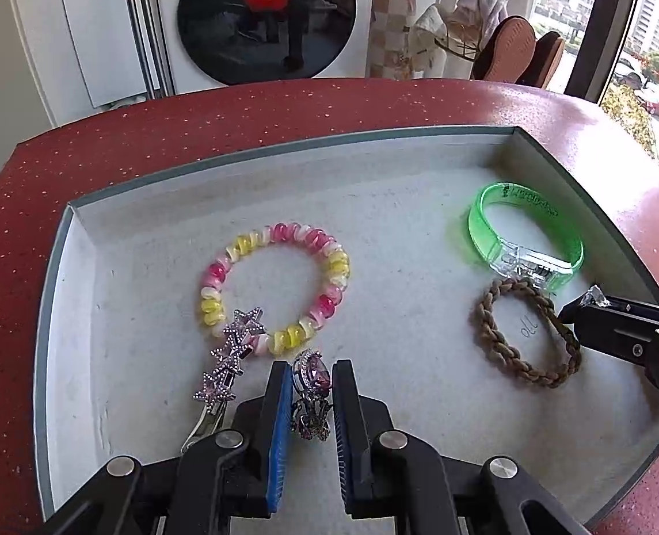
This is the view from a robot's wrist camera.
* **dist the purple jewelled brooch at (312, 396) to the star hair clip at (232, 358):** 33mm.
* **the grey tray at (250, 156) distance from lens:** 174mm.
* **depth at the purple jewelled brooch at (312, 396):** 116mm.
* **depth at the star hair clip at (232, 358):** 126mm.
* **the surface at (218, 9) depth:** 730mm.
* **viewer distance to the surface at (131, 314):** 148mm.
